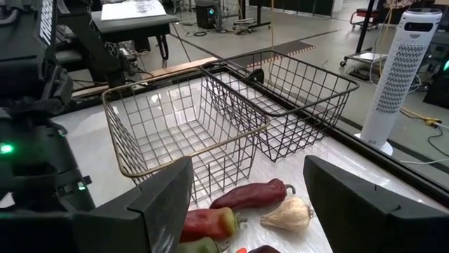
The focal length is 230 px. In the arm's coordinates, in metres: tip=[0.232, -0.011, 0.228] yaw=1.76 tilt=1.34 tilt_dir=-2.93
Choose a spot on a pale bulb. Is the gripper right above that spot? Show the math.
Pale bulb: at (287, 213)
Spot straight below the gripper: below the image
Gap right in the image ≈ 0.059 m
Gap up in the image ≈ 0.116 m
Image right, in the arm's axes = (cos(yaw), sin(yaw)) = (cos(1.76), sin(1.76)) = (-0.188, 0.982)
Image up, in the arm's axes = (-sin(yaw), cos(yaw)) = (-0.982, -0.188)
Move = gap right × image right + gap up × image up = 0.059 × (-0.188, 0.982) + 0.116 × (-0.982, -0.188) = (-0.125, 0.036) m
Goal = tip + move = (0.232, -0.011) + (-0.125, 0.036) = (0.107, 0.025) m
Distance to move = √((-0.125)² + 0.036²) = 0.130 m
Lined up (within 0.02 m)? 0.130 ≥ 0.02, so no
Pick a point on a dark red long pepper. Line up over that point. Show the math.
Dark red long pepper: at (252, 195)
Spot straight below the gripper: below the image
Gap right in the image ≈ 0.014 m
Gap up in the image ≈ 0.154 m
Image right, in the arm's axes = (cos(yaw), sin(yaw)) = (cos(1.76), sin(1.76)) = (-0.188, 0.982)
Image up, in the arm's axes = (-sin(yaw), cos(yaw)) = (-0.982, -0.188)
Move = gap right × image right + gap up × image up = 0.014 × (-0.188, 0.982) + 0.154 × (-0.982, -0.188) = (-0.154, -0.015) m
Goal = tip + move = (0.232, -0.011) + (-0.154, -0.015) = (0.078, -0.026) m
Distance to move = √((-0.154)² + (-0.015)²) = 0.155 m
Lined up already (within 0.02 m)? 0.155 ≥ 0.02, so no
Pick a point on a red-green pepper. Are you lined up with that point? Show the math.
Red-green pepper: at (207, 224)
Spot straight below the gripper: below the image
Gap right in the image ≈ -0.054 m
Gap up in the image ≈ 0.107 m
Image right, in the arm's axes = (cos(yaw), sin(yaw)) = (cos(1.76), sin(1.76)) = (-0.188, 0.982)
Image up, in the arm's axes = (-sin(yaw), cos(yaw)) = (-0.982, -0.188)
Move = gap right × image right + gap up × image up = -0.054 × (-0.188, 0.982) + 0.107 × (-0.982, -0.188) = (-0.095, -0.073) m
Goal = tip + move = (0.232, -0.011) + (-0.095, -0.073) = (0.137, -0.084) m
Distance to move = √((-0.095)² + (-0.073)²) = 0.120 m
Lined up (within 0.02 m)? 0.120 ≥ 0.02, so no
